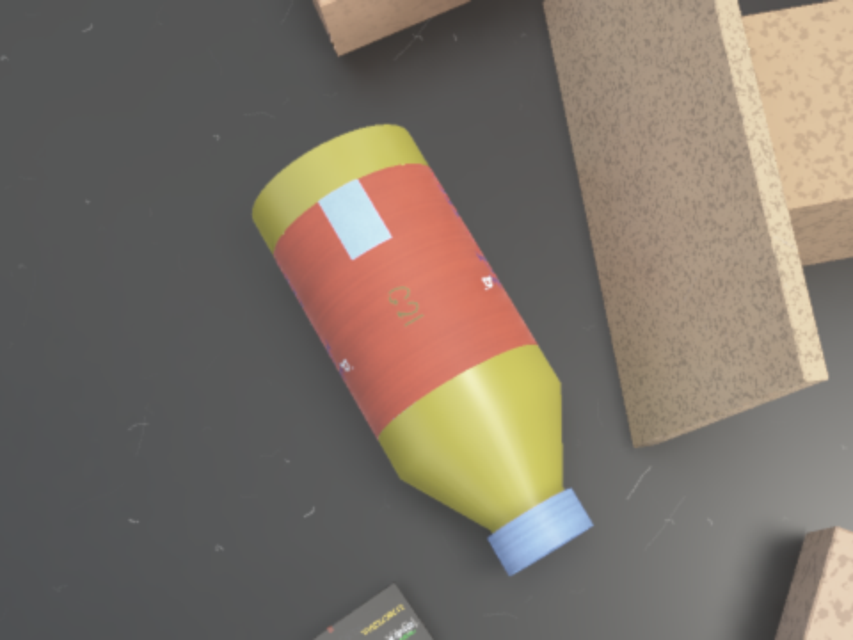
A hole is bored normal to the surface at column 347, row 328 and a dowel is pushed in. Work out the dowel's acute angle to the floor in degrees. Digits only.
47

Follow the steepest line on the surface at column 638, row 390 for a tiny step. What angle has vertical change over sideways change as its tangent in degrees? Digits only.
66

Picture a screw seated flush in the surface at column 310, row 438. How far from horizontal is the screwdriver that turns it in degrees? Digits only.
90

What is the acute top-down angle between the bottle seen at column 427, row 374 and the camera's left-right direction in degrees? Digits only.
60

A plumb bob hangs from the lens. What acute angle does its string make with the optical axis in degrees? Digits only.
14

